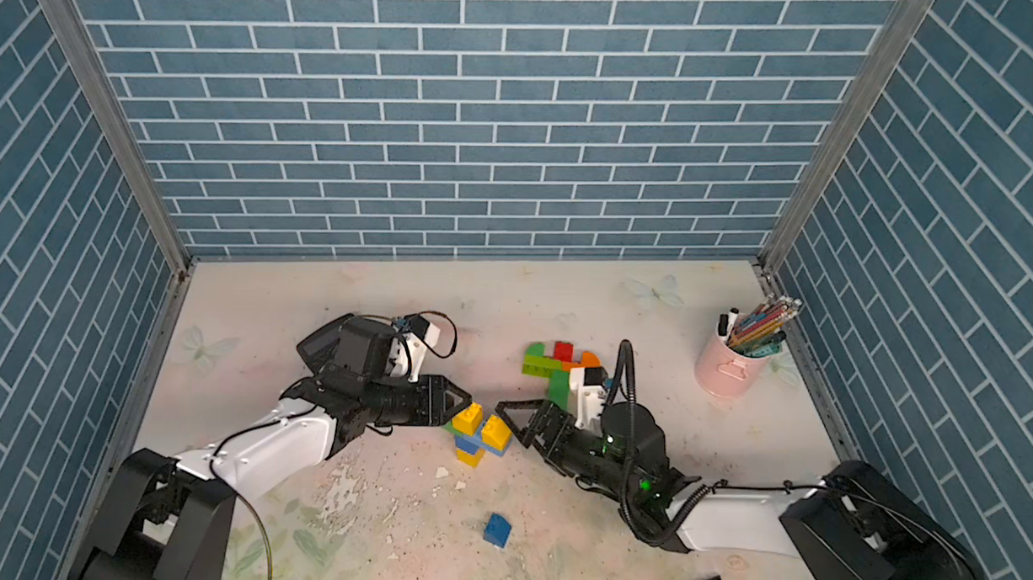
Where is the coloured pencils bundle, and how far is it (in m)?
(758, 333), 0.966 m
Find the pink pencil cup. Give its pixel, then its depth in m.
(727, 372), 0.983 m
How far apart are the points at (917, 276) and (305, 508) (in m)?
0.94
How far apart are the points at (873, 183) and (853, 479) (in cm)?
67.7
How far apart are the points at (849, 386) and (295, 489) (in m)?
0.92
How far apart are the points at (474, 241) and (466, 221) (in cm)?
5.6
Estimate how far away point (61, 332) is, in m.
0.90
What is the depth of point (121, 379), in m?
1.06
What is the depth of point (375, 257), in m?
1.26
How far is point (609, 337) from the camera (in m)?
1.12
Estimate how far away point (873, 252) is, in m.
0.98
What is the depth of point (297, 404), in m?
0.64
